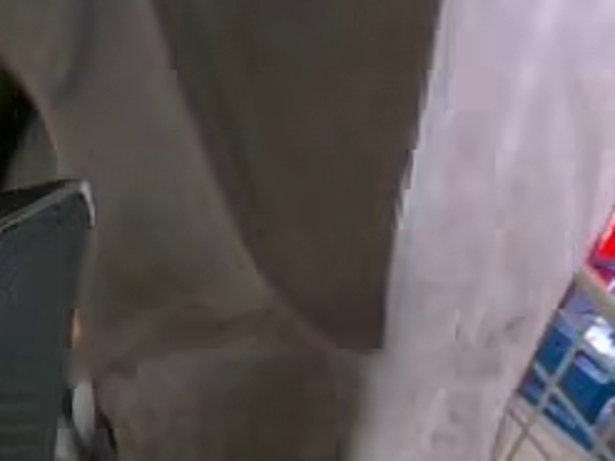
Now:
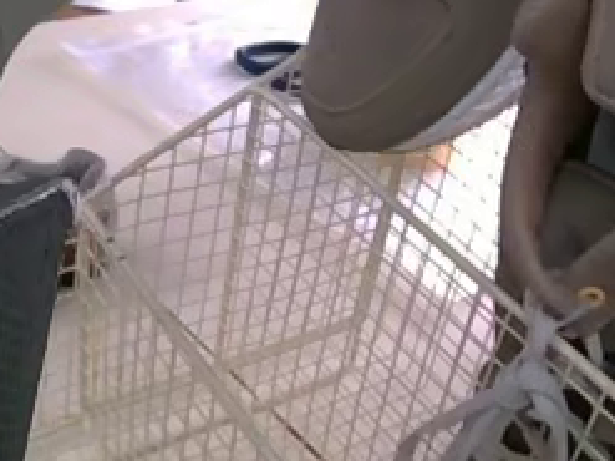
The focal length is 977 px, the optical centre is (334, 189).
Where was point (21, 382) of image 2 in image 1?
on the gripper
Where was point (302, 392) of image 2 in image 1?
out of view
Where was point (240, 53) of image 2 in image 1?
out of view
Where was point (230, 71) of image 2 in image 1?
out of view
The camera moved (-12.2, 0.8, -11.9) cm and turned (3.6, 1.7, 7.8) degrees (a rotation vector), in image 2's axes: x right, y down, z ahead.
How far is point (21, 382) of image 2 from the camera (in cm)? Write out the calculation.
In image 1: it moves with the camera, so can't triangulate
Depth by eye ≈ 8.8 cm
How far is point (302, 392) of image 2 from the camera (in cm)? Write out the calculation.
In image 1: out of view, so can't triangulate
Depth by eye ≈ 45.3 cm
